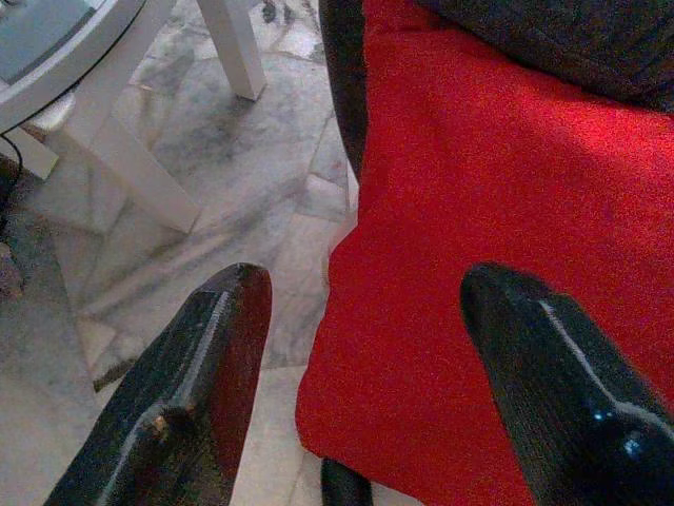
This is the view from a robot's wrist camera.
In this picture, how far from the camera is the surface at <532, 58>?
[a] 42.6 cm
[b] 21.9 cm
b
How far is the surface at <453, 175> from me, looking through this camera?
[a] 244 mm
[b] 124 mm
a
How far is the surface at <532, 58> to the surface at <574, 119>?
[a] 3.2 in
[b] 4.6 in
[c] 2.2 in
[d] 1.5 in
d
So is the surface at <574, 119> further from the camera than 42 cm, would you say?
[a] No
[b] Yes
a
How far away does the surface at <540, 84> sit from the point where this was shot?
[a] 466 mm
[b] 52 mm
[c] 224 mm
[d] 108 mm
c
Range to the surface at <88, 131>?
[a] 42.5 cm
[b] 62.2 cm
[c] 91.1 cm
a
